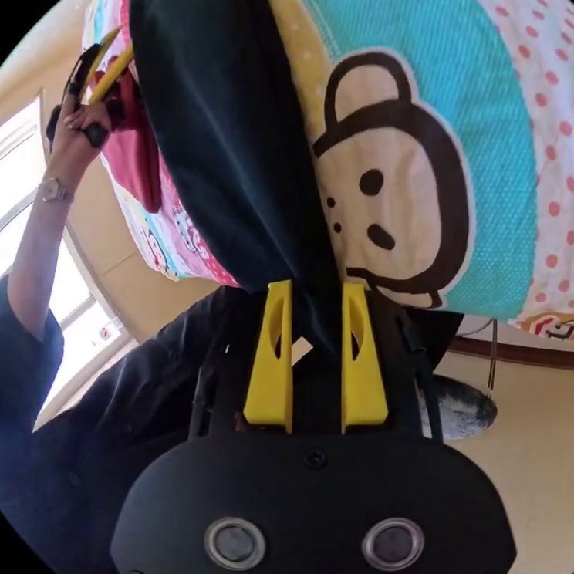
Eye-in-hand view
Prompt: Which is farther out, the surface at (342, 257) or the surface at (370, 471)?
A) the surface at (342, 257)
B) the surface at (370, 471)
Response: A) the surface at (342, 257)

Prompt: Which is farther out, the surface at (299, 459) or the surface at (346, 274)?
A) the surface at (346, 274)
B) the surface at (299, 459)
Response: A) the surface at (346, 274)

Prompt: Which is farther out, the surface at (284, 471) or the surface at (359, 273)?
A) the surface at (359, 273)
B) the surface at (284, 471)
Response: A) the surface at (359, 273)

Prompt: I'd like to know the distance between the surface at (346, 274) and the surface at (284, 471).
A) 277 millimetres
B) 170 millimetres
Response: B) 170 millimetres

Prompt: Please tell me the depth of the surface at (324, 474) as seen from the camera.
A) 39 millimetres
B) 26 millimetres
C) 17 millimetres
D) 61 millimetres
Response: A) 39 millimetres

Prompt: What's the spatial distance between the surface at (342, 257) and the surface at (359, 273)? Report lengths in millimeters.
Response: 21 millimetres

